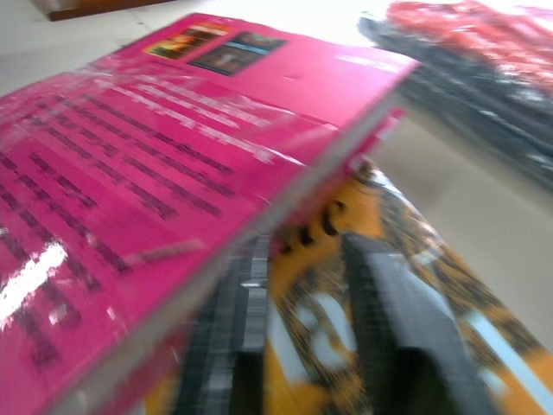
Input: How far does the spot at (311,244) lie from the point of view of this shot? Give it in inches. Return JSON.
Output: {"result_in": 5.2}
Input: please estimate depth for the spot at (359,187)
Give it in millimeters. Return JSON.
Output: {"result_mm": 146}
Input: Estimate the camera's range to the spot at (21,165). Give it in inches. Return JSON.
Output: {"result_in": 5.0}
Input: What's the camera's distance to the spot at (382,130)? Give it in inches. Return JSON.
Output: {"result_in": 5.8}
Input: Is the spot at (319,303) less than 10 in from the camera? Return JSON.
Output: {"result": true}
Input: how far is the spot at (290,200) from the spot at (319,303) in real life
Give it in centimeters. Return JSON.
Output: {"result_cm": 3.6}
